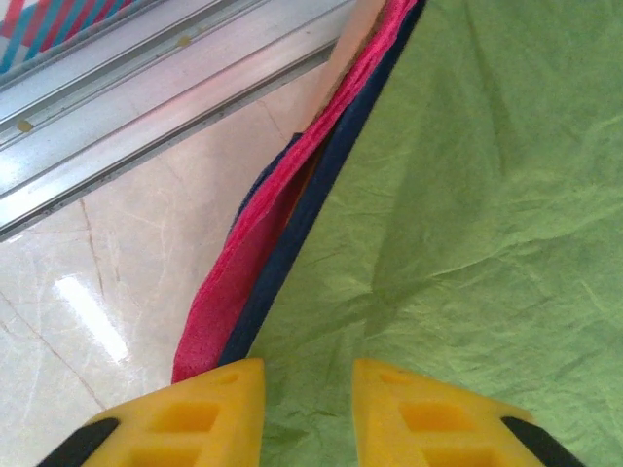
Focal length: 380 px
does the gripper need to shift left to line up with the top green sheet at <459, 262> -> No
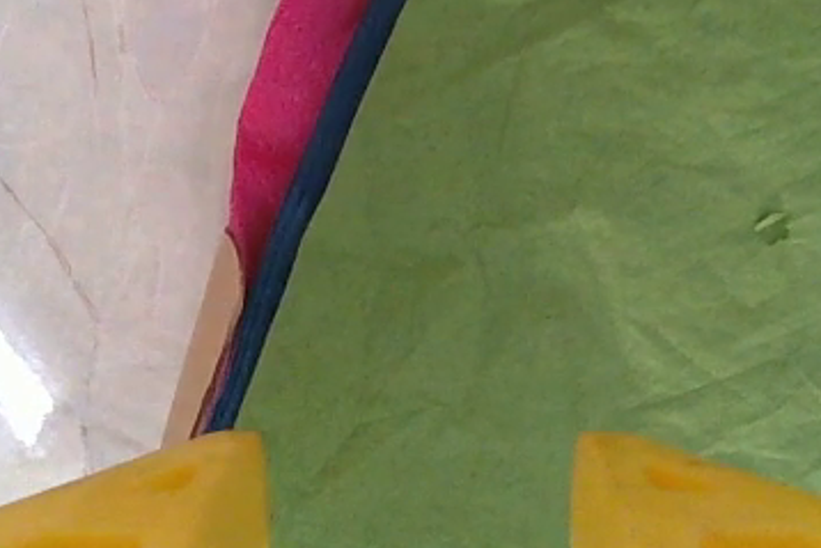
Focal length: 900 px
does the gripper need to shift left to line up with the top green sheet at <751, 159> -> No
